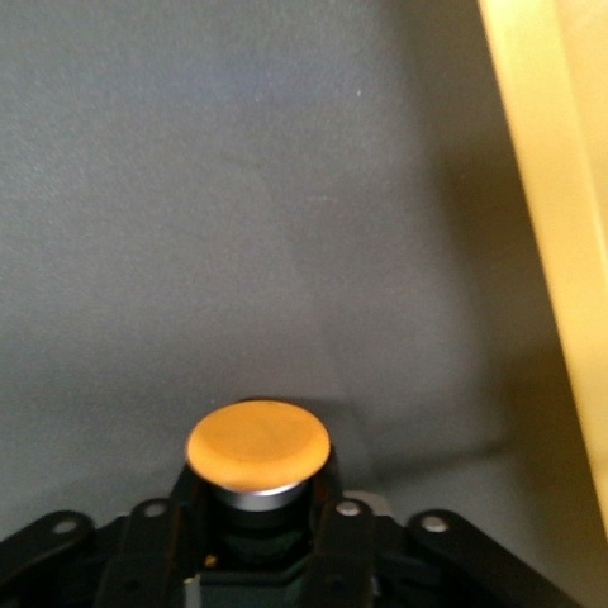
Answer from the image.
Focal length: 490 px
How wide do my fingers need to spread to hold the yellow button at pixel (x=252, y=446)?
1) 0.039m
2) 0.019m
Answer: 1
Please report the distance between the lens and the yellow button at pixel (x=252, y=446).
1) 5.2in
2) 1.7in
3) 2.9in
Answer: 1
